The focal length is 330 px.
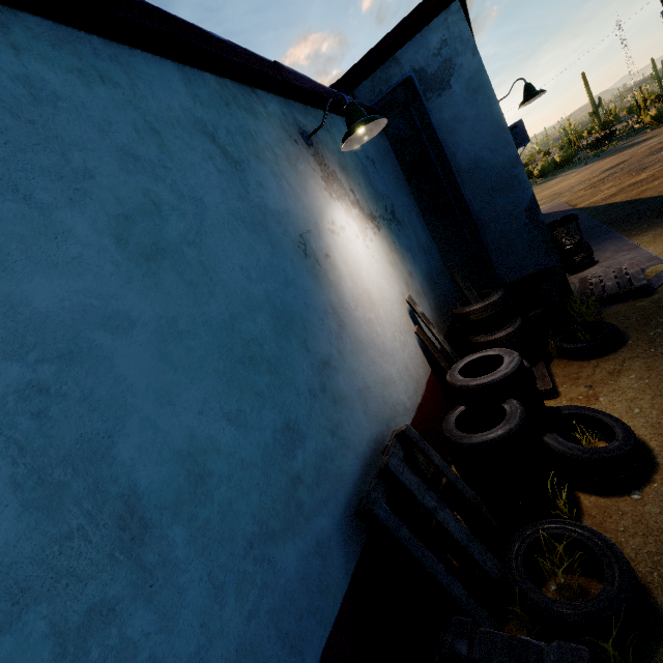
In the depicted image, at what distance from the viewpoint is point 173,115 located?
193 centimetres

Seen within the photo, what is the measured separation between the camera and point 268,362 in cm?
191

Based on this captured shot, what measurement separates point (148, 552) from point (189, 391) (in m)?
0.60

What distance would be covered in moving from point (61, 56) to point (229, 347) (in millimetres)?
1517

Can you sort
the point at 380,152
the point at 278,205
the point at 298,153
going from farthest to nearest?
1. the point at 380,152
2. the point at 298,153
3. the point at 278,205

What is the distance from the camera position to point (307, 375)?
2.13 metres

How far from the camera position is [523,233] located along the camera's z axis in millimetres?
5285

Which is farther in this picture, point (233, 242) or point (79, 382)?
point (233, 242)

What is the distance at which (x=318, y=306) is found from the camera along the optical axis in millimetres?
2475

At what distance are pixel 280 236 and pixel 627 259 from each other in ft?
22.6

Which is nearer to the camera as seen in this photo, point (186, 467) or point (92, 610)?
point (92, 610)

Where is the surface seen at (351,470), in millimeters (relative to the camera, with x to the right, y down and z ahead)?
(133, 917, 2182)

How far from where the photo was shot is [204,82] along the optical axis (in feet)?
7.38

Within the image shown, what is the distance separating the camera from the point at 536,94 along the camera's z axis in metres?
5.62

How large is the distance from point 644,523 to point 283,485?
7.90ft

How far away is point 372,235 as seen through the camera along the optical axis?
147 inches

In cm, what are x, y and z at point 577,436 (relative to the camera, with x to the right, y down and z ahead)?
(206, 88, 278)

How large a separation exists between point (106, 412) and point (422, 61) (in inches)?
243

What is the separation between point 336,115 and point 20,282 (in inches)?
156

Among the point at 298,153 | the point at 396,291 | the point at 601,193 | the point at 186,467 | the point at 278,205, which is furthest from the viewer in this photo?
the point at 601,193

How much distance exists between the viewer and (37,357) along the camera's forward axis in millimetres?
1105

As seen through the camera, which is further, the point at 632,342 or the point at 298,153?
the point at 632,342

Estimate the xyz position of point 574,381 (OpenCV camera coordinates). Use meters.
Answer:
(2.77, 0.57, 3.77)
